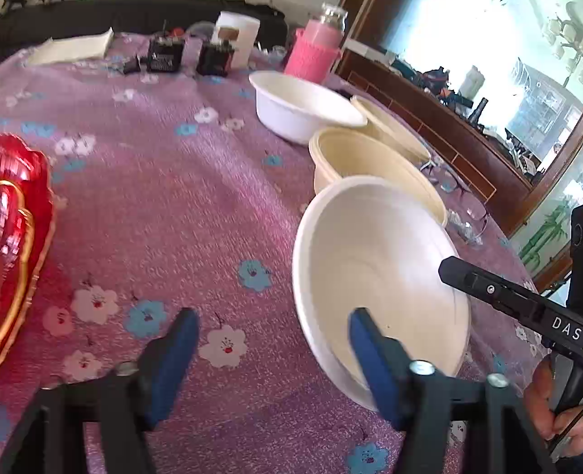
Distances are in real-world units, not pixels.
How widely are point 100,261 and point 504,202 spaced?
1.145 metres

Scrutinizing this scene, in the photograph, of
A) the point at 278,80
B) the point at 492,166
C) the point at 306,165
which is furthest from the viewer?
the point at 492,166

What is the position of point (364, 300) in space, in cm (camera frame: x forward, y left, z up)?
(16.9, -4.6, -3.9)

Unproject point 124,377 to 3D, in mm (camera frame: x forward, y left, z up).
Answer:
(61, 46, -39)

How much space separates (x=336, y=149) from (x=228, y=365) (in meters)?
0.222

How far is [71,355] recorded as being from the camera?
93mm

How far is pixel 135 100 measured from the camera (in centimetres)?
25.6

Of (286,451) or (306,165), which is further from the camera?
(306,165)

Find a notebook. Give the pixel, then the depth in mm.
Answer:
(71, 48), 334 mm

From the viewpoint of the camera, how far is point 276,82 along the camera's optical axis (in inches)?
13.06

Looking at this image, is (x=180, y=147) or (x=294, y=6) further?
(x=294, y=6)

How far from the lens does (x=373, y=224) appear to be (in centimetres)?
18.0

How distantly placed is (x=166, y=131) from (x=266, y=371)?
0.235m

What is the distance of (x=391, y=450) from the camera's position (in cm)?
11.3

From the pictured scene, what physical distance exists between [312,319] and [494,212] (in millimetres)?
1080

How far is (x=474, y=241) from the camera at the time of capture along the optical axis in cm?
34.0

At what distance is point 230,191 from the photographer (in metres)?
0.214

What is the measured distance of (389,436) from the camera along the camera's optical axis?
0.119 meters
